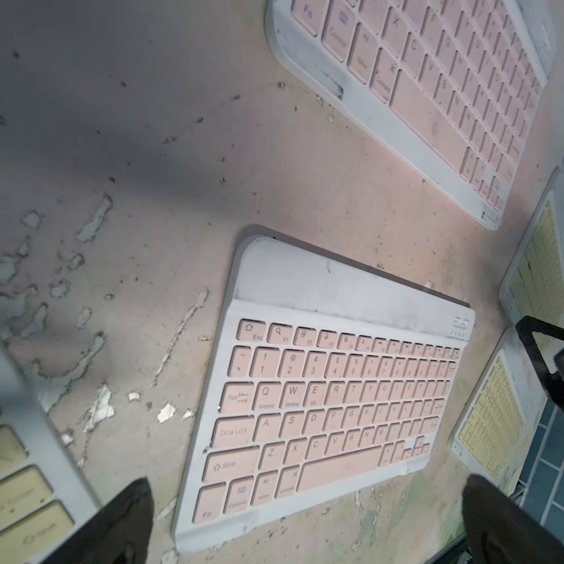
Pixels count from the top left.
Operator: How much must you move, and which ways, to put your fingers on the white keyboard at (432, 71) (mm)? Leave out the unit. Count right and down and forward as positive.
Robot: 69, -115, 149
